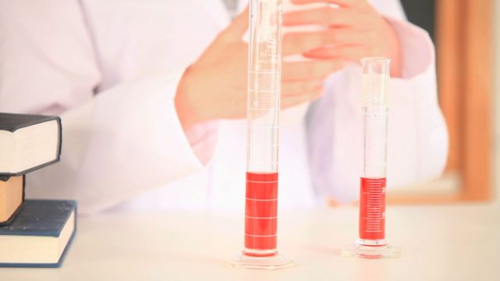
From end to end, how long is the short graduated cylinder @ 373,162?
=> 198 mm
